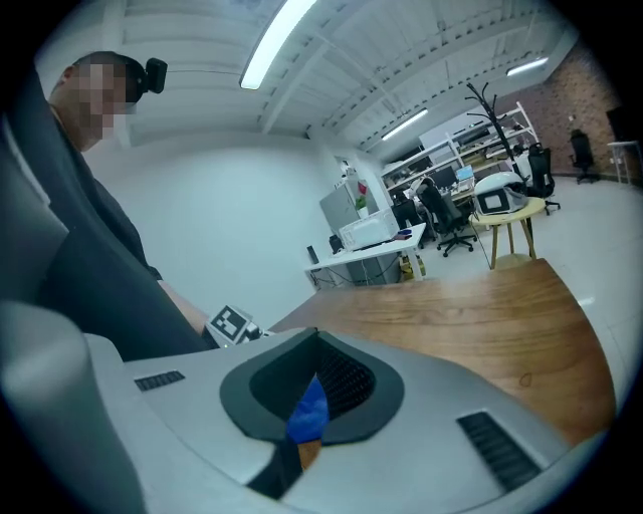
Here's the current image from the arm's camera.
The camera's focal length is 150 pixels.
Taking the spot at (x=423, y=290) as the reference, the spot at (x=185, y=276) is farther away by 2 feet.
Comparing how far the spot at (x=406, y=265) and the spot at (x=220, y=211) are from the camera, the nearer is the spot at (x=220, y=211).
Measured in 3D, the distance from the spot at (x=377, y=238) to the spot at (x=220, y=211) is 5 feet.
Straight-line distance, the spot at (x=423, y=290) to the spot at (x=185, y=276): 5 feet.
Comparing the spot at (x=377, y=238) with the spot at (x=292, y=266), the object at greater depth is the spot at (x=292, y=266).
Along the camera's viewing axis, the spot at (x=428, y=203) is 6 feet out.
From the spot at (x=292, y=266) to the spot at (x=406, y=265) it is 5 feet.
